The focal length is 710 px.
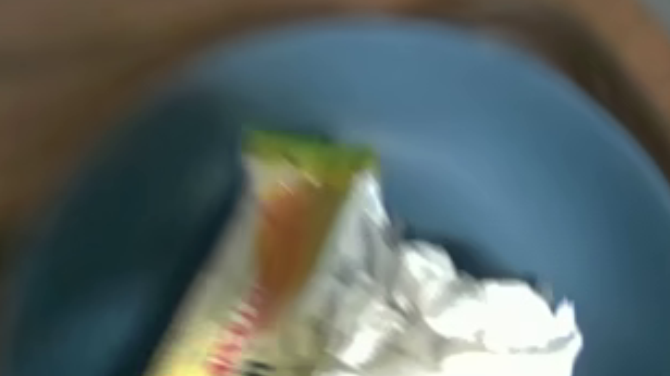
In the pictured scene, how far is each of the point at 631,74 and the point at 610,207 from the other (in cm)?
9.1

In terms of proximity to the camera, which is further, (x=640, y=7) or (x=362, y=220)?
(x=640, y=7)

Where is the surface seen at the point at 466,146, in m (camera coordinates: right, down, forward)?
(0.046, -0.014, 0.241)

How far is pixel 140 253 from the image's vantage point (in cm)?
22.6

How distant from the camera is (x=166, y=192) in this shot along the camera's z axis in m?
0.227

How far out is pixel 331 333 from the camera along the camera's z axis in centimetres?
20.5

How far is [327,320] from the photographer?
206 mm

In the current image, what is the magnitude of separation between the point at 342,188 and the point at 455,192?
0.154 ft

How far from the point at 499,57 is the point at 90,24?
0.523ft

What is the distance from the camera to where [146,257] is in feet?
0.751

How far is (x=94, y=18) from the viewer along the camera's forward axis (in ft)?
0.919

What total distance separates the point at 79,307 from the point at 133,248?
2.3 cm

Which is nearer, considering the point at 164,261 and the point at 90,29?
the point at 164,261

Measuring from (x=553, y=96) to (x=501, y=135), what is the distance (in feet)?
0.075

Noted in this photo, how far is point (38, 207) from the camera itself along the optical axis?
0.256m

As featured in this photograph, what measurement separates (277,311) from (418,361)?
0.143 feet

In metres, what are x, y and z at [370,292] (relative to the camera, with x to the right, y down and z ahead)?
(0.011, 0.031, 0.208)

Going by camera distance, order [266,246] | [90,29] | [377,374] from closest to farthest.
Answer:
[377,374]
[266,246]
[90,29]

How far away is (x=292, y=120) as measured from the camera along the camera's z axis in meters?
0.236

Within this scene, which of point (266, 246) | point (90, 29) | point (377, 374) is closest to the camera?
point (377, 374)

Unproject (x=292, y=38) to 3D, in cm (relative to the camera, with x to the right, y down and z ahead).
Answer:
(-1.3, -4.7, 22.0)

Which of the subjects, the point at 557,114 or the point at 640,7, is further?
the point at 640,7

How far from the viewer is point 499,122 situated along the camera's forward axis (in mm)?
231
